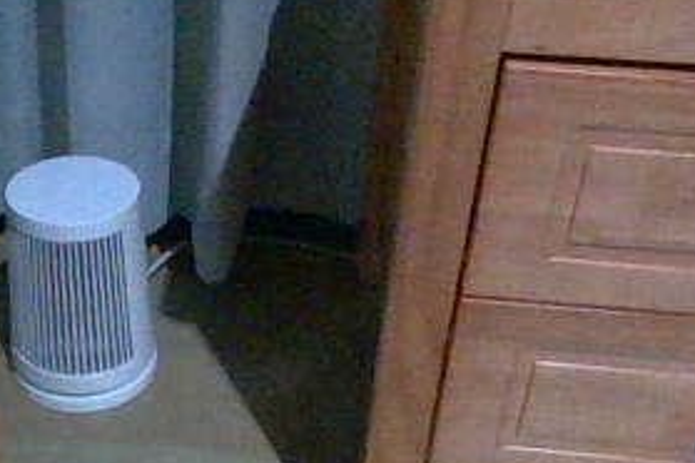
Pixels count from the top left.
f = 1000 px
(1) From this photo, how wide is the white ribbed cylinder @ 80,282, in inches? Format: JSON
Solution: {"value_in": 4.6}
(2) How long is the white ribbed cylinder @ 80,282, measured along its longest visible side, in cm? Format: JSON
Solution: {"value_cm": 22.6}
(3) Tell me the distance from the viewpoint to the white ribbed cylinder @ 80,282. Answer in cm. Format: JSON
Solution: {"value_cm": 81.8}
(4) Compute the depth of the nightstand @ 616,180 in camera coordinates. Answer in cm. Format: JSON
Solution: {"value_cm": 49.1}
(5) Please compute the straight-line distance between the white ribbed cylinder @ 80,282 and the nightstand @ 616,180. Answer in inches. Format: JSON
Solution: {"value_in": 17.9}
